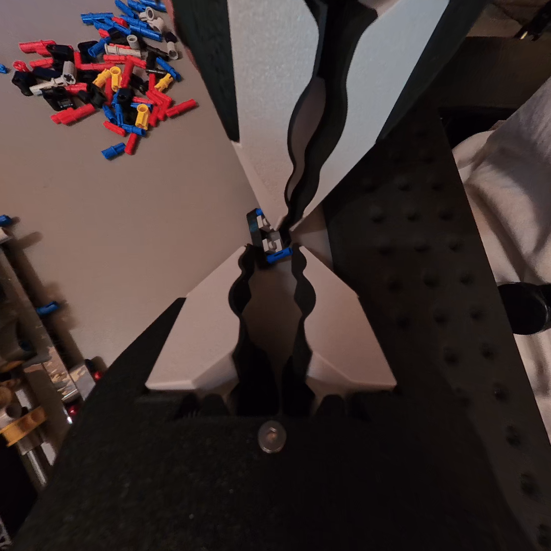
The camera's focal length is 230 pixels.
Q: Find the depth of point 136,1. Use inches.
A: 7.7 inches.
Q: Find the depth of point 226,203. Use inches.
A: 6.3 inches.
Q: Find the depth of point 357,55. Use inches.
A: 2.8 inches.
Q: Find the depth of point 211,335. Use inches.
A: 3.1 inches.
Q: Find the depth of point 209,192. Use inches.
A: 6.3 inches.
Q: Find the depth of point 166,99. Use inches.
A: 6.7 inches.
Q: i need the depth for point 332,443
Use inches.
A: Somewhere near 1.9 inches.
